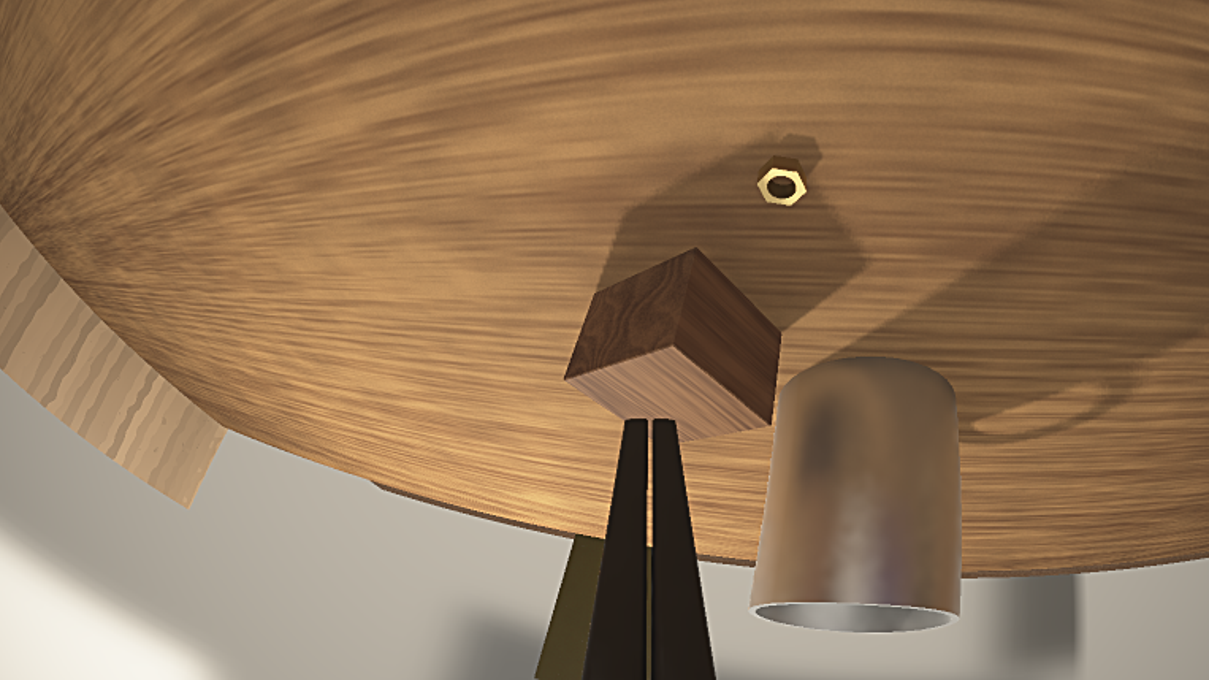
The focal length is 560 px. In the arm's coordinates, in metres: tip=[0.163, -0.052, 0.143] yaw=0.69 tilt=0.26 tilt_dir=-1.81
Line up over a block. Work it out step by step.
Block: pixel (678, 351)
Going straight down, the gripper lands at: (701, 216)
Offset right in the image: about 0.001 m
Offset up in the image: about -0.016 m
Image right, in the arm's axes = (cos(yaw), sin(yaw)) = (cos(0.69), sin(0.69)) = (0.771, 0.637)
Image up, in the arm's axes = (-sin(yaw), cos(yaw)) = (-0.637, 0.771)
Move = offset right * image right + offset up * image up = 0.001 * (0.771, 0.637) + (-0.016) * (-0.637, 0.771) = (0.011, -0.012) m
Goal = tip + move = (0.163, -0.052) + (0.011, -0.012) = (0.174, -0.064) m
Distance to move = sqrt(0.011^2 + (-0.012)^2) = 0.016 m
Lined up before the move (within 0.02 m)? 0.016 < 0.02, so yes
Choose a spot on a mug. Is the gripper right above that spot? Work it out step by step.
Mug: pixel (862, 501)
Going straight down, the gripper lands at: (701, 216)
Offset right in the image: about 0.075 m
Offset up in the image: about -0.061 m
Image right, in the arm's axes = (cos(yaw), sin(yaw)) = (cos(0.69), sin(0.69)) = (0.771, 0.637)
Image up, in the arm's axes = (-sin(yaw), cos(yaw)) = (-0.637, 0.771)
Move = offset right * image right + offset up * image up = 0.075 * (0.771, 0.637) + (-0.061) * (-0.637, 0.771) = (0.097, 0.001) m
Goal = tip + move = (0.163, -0.052) + (0.097, 0.001) = (0.260, -0.051) m
Distance to move = sqrt(0.097^2 + 0.001^2) = 0.097 m
Lined up (within 0.02 m)? 0.097 >= 0.02, so no
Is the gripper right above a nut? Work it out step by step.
Nut: pixel (778, 189)
Going straight down, the gripper lands at: (701, 216)
Offset right in the image: about 0.022 m
Offset up in the image: about 0.019 m
Image right, in the arm's axes = (cos(yaw), sin(yaw)) = (cos(0.69), sin(0.69)) = (0.771, 0.637)
Image up, in the arm's axes = (-sin(yaw), cos(yaw)) = (-0.637, 0.771)
Move = offset right * image right + offset up * image up = 0.022 * (0.771, 0.637) + 0.019 * (-0.637, 0.771) = (0.005, 0.029) m
Goal = tip + move = (0.163, -0.052) + (0.005, 0.029) = (0.168, -0.023) m
Distance to move = sqrt(0.005^2 + 0.029^2) = 0.029 m
Lined up (within 0.02 m)? 0.029 >= 0.02, so no
